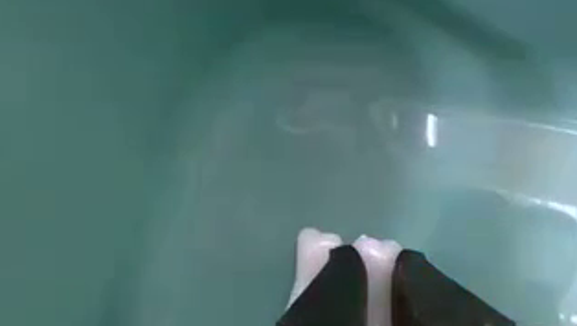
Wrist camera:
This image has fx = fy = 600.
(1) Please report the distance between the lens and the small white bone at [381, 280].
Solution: 3.8 inches from the camera.
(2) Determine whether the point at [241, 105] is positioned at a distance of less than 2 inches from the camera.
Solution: No
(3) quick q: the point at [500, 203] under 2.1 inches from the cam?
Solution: No
